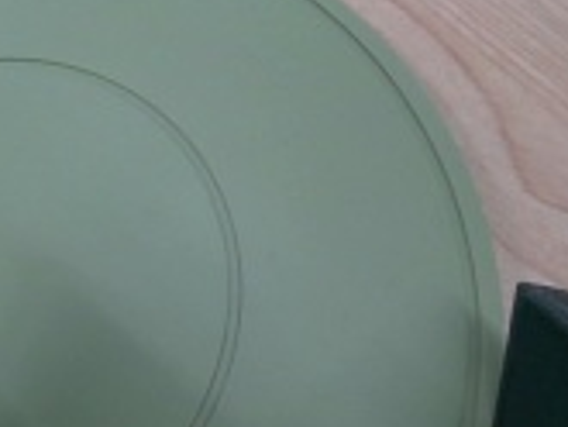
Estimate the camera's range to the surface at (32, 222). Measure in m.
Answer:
Approximately 0.103 meters.
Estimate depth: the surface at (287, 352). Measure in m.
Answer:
Around 0.098 meters.
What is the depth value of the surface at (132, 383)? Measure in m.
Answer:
That's 0.095 meters.
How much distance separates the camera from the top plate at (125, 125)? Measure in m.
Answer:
It's roughly 0.110 meters from the lens.
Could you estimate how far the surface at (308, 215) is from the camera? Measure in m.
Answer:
About 0.105 meters.
